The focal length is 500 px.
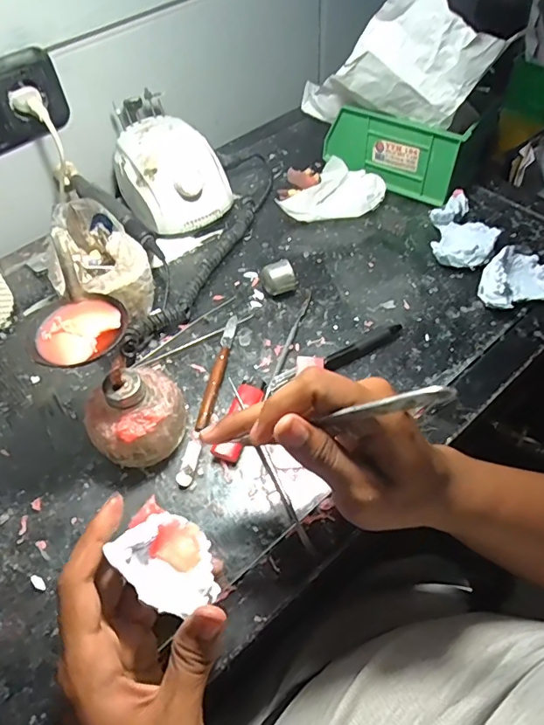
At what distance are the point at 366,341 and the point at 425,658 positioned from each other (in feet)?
0.812

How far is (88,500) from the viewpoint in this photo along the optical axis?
384 millimetres

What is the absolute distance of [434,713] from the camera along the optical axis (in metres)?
0.274

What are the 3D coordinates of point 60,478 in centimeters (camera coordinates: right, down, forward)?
(-17.0, 9.3, 39.8)

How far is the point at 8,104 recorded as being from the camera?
19.77 inches

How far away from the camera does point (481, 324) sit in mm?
468

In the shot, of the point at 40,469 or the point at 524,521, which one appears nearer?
the point at 524,521

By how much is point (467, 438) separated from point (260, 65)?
0.664m

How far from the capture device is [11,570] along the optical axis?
0.355m

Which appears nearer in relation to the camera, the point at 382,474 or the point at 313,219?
the point at 382,474

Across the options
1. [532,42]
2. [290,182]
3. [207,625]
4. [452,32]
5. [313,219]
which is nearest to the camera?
[207,625]

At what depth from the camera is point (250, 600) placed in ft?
1.108

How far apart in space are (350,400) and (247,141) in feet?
1.797

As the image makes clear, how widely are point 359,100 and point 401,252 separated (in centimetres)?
17.4

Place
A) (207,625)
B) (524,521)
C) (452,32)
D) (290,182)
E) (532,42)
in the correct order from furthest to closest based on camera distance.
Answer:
(532,42), (290,182), (452,32), (524,521), (207,625)

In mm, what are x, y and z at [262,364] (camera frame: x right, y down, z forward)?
(-8, 2, 454)

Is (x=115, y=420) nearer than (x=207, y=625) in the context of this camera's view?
No

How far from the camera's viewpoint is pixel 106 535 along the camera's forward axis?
278mm

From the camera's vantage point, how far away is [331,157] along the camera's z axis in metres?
0.613

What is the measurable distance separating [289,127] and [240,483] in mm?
527

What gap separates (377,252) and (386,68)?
17.4 centimetres

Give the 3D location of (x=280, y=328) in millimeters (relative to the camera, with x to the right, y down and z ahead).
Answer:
(8, -33, 478)

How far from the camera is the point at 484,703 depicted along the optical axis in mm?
268
